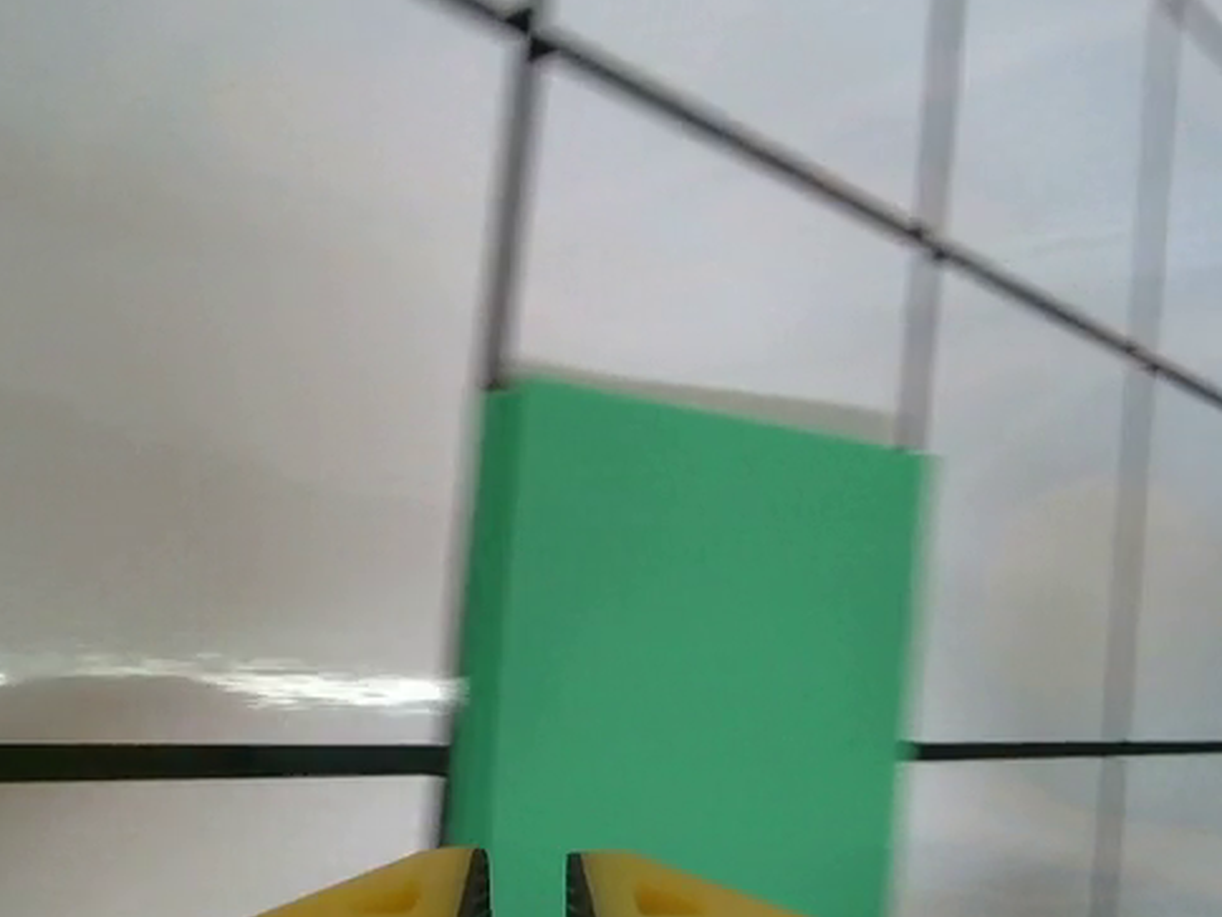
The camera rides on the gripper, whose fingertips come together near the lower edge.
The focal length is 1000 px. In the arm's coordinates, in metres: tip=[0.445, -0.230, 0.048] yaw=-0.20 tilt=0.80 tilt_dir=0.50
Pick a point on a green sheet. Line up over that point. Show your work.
Green sheet: pixel (690, 615)
Going straight down, the gripper lands at: (342, 813)
Gap right in the picture ≈ 0.057 m
Gap up in the picture ≈ 0.023 m
Picture right, in the arm's axes = (cos(yaw), sin(yaw)) = (cos(-0.20), sin(-0.20)) = (0.980, -0.199)
Picture up, in the arm's axes = (-sin(yaw), cos(yaw)) = (0.199, 0.980)
Move = gap right × picture right + gap up × picture up = 0.057 × (0.980, -0.199) + 0.023 × (0.199, 0.980) = (0.060, 0.011) m
New position = tip + move = (0.445, -0.230) + (0.060, 0.011) = (0.505, -0.219) m
Length of the move = √(0.060² + 0.011²) = 0.061 m
Lined up before the move (within 0.02 m)? 0.061 ≥ 0.02, so no
